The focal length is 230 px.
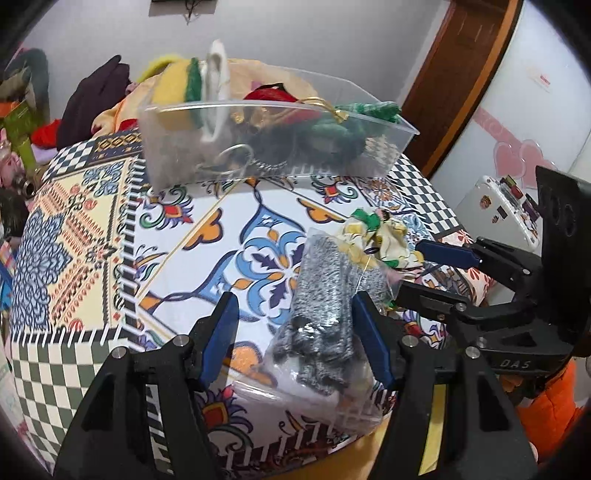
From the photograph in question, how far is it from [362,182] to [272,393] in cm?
21.6

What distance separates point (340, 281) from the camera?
122 mm

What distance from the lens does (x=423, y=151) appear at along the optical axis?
181.3cm

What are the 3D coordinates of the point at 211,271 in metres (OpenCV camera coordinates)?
(-0.053, 0.021, 0.135)

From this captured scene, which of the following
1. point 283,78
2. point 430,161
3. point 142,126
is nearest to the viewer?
point 142,126

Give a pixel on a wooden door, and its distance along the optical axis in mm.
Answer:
(454, 74), 1225 mm

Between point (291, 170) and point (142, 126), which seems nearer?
point (142, 126)

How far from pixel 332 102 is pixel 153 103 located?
27.6 centimetres

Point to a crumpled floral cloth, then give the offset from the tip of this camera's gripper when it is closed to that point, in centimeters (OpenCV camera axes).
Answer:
(381, 240), offset (6.4, -3.3, 3.2)

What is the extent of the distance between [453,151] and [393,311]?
1411mm

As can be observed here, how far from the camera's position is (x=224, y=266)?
14.0cm

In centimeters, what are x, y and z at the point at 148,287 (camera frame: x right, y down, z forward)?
(-9.1, 3.0, 11.7)

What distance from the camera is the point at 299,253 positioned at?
161mm

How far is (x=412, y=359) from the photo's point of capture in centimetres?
6.3

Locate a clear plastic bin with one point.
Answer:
[281, 148]

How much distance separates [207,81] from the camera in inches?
6.15

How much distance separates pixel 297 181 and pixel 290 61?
162.6 centimetres

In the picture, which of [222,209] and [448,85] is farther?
[448,85]

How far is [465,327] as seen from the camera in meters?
0.09

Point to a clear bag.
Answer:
[325,318]

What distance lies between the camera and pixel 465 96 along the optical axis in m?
1.23
